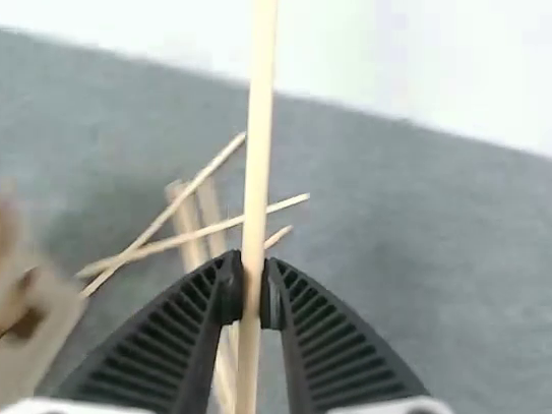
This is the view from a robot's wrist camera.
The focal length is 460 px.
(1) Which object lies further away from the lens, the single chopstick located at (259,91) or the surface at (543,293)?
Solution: The surface at (543,293).
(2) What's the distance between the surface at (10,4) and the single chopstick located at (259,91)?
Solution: 0.429 metres.
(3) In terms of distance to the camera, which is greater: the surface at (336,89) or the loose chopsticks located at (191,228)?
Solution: The surface at (336,89).
